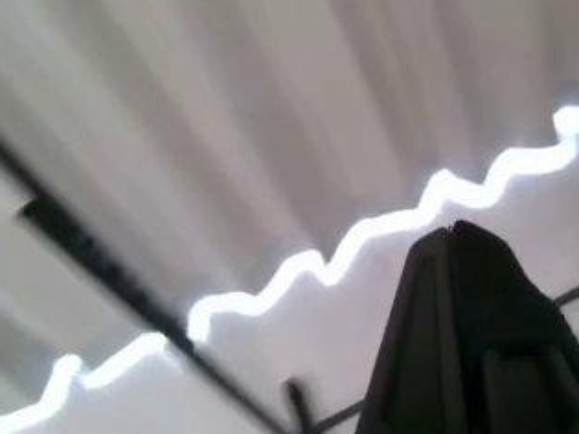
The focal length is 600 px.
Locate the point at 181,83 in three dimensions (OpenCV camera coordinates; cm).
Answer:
(-18.5, -23.6, 115.1)

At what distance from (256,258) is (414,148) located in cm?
44.1

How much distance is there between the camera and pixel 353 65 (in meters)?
1.189

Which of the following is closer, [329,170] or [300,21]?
[300,21]

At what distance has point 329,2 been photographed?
3.663ft

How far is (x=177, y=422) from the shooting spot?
4.267 ft

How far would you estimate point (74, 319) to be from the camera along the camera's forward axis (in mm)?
1404

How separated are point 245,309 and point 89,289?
1.091 feet

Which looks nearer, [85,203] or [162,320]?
[162,320]

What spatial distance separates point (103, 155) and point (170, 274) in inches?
12.89

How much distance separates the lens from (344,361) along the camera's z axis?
1243 millimetres

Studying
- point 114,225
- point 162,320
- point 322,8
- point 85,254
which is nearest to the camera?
point 85,254

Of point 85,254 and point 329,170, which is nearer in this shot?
point 85,254

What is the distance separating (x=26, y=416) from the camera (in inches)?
57.71

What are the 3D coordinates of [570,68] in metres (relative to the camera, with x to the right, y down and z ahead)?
(0.650, -0.346, 1.320)

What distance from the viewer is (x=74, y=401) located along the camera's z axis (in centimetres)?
144.9

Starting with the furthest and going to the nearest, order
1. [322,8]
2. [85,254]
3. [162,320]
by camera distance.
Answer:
[322,8] > [162,320] > [85,254]

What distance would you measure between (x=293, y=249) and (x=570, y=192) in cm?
65.3

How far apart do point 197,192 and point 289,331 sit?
361 mm

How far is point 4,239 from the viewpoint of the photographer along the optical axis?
126.0 centimetres

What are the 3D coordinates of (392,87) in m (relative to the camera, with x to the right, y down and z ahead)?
(0.218, -0.268, 1.249)

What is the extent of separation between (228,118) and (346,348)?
0.523 metres

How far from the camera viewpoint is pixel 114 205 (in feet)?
4.182
